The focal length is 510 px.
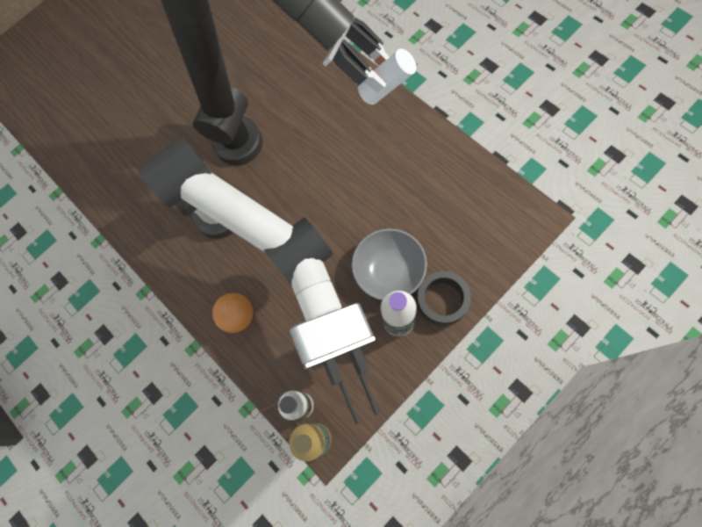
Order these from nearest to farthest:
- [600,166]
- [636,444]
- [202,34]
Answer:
[202,34], [636,444], [600,166]

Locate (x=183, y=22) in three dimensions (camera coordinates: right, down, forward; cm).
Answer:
(-24.4, -35.1, 73.6)

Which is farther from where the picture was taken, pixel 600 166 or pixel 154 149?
pixel 600 166

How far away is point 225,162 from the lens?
1.155 m

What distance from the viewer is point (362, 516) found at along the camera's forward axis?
5.505ft

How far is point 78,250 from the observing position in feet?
6.764

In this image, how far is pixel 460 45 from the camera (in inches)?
85.10

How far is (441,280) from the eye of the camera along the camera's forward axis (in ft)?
3.321

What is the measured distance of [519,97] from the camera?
2.064 meters

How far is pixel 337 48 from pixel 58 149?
864 millimetres

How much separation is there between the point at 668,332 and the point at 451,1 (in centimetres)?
161.4

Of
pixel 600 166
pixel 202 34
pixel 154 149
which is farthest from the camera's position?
pixel 600 166

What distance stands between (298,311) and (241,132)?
0.408m

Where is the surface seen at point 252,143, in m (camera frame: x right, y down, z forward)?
(-0.221, -0.268, 1.131)

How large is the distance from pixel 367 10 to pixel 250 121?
140.7 cm

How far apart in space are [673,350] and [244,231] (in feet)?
3.163

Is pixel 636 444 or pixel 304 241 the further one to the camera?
pixel 636 444

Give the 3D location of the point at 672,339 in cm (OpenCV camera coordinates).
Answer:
(110.8, 26.2, 174.1)

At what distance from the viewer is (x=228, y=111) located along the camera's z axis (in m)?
1.003

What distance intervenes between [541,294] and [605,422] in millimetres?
752

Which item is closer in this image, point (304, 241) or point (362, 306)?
point (304, 241)

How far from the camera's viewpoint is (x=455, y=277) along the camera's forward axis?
986mm

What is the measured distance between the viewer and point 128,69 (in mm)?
1266
